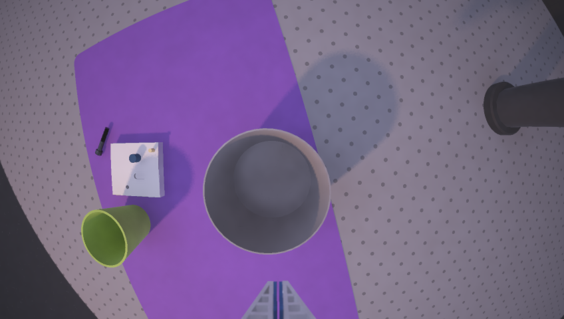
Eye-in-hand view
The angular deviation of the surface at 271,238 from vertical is 3 degrees.
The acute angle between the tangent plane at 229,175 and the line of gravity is 11 degrees.
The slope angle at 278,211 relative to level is 0 degrees.
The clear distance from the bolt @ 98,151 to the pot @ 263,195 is 8 inches.
